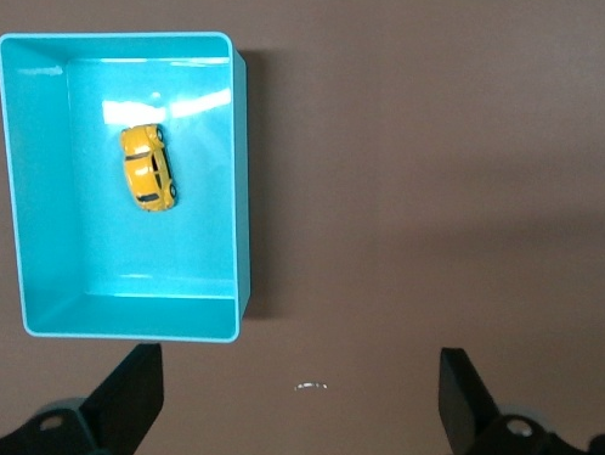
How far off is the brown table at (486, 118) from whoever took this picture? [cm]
about 56 centimetres
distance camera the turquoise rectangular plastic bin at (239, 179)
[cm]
about 53 centimetres
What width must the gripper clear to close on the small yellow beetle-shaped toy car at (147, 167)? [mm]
about 48 millimetres
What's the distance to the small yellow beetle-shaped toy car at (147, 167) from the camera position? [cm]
about 55 centimetres
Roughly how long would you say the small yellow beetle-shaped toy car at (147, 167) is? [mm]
about 103 millimetres
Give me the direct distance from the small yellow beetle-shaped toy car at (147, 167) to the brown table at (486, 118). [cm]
about 40 centimetres
